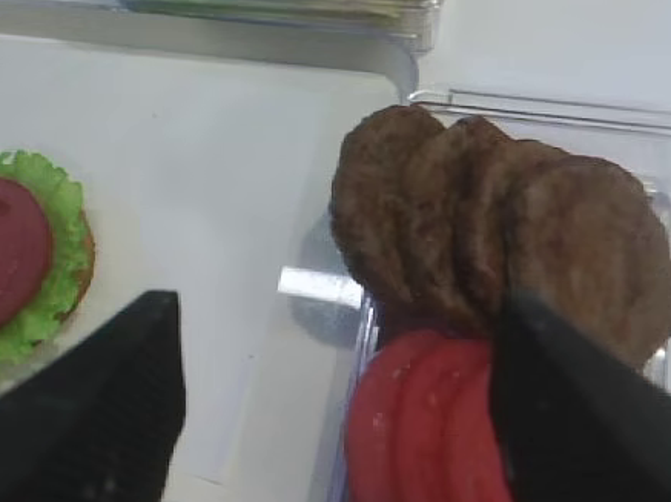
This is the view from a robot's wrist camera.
Who is nearer to the camera, the surface at (542, 427) or the surface at (364, 327)?
Answer:
The surface at (542, 427).
Please report the distance between the lens and the surface at (252, 91). (Unit: inches) Round it. Spell it out.
Answer:
Sixteen inches.
camera to the surface at (478, 56) distance pls
(Unit: inches) Round it. Spell it out.
Answer:
Fifteen inches.
Estimate depth: the surface at (238, 218). (Unit: inches) Round it. Spell it out.
Answer:
Fifteen inches.
What's the range from the camera to the surface at (461, 80) in inches? Round it. Spell it out.
Answer:
Fifteen inches.
For the log: distance between the surface at (238, 218) and the surface at (461, 80) in inches? Round it. Spell it out.
Answer:
Five inches.
